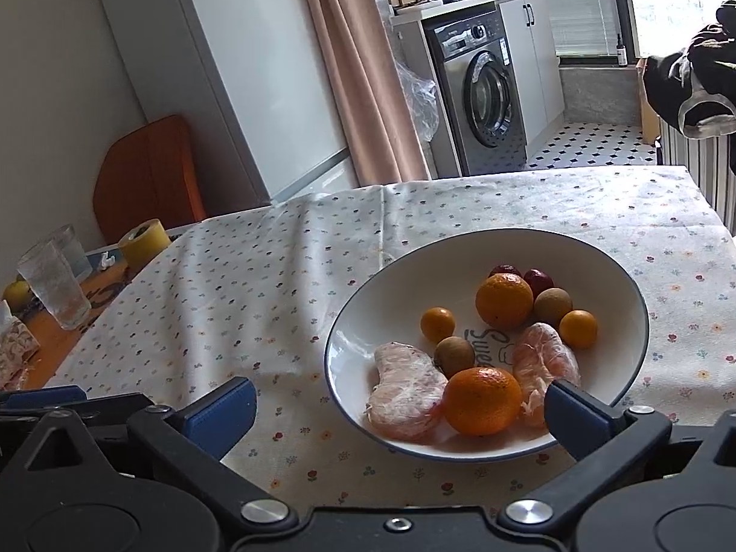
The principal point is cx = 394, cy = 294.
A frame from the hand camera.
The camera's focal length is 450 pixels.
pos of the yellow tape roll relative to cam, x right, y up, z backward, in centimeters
(-38.1, 4.4, -59.9)
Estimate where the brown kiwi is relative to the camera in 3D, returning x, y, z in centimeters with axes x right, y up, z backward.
(3.5, -5.1, -27.6)
